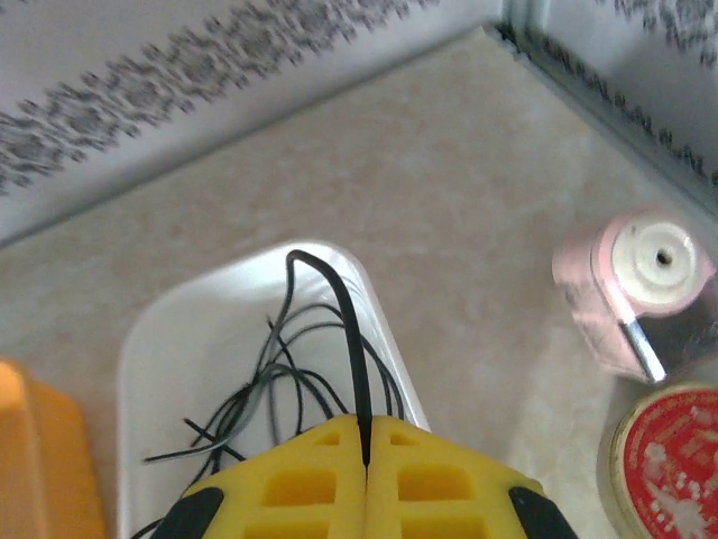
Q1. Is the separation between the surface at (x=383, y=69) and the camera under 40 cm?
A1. no

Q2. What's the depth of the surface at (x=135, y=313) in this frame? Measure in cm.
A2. 37.1 cm.

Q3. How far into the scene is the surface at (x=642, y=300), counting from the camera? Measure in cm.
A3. Roughly 21.5 cm.

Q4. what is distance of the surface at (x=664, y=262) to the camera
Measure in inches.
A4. It's 8.5 in away.

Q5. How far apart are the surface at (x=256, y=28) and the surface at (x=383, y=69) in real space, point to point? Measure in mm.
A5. roughly 145 mm

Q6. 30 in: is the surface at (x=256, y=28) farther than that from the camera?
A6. no

